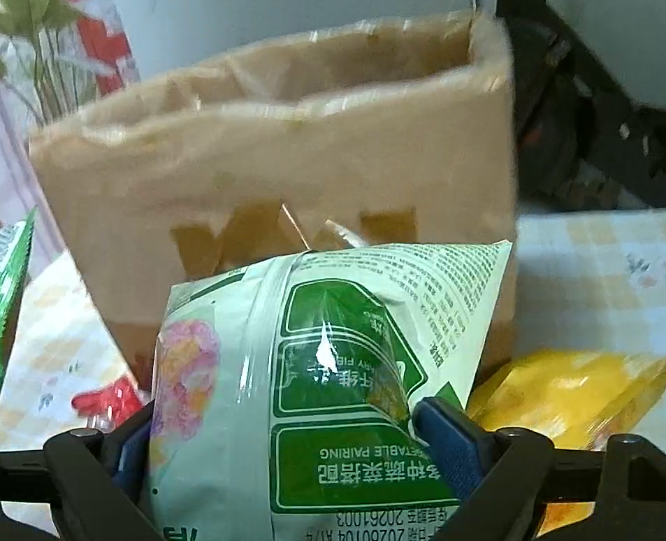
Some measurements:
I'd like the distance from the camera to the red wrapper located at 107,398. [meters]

0.407

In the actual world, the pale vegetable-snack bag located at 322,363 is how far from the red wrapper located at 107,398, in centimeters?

36.4

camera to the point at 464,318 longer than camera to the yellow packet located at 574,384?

No.

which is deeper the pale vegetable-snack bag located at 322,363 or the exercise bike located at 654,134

exercise bike

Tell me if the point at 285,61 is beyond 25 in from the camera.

No.

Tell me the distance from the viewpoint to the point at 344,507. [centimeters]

9.7

